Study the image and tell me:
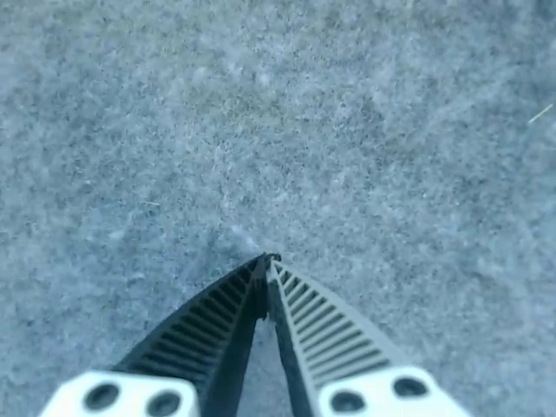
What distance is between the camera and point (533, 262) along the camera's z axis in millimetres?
121

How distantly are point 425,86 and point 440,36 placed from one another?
1.7cm

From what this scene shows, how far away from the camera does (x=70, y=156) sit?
155 mm

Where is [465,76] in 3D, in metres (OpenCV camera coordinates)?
(0.062, -0.043, 0.129)

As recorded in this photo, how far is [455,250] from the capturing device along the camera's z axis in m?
0.125

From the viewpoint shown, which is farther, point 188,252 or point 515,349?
point 188,252

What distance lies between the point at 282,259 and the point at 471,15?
0.337ft

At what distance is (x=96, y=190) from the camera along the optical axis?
151 millimetres

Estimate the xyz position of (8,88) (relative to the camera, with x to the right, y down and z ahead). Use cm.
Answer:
(-11.2, -5.0, 16.3)

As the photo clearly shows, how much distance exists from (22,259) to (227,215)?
0.281 feet

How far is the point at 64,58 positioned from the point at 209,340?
13.3cm

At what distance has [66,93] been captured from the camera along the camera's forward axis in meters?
0.157

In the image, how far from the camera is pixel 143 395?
7.0cm

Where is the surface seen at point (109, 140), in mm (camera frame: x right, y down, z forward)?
(-65, -26, 152)

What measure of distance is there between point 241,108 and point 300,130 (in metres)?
0.023

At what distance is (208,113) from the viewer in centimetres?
14.5

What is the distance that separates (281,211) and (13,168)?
0.366 feet

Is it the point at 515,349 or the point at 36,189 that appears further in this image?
the point at 36,189

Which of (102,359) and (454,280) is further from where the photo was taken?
(102,359)

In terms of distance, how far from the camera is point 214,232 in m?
0.141

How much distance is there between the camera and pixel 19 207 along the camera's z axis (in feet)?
0.515
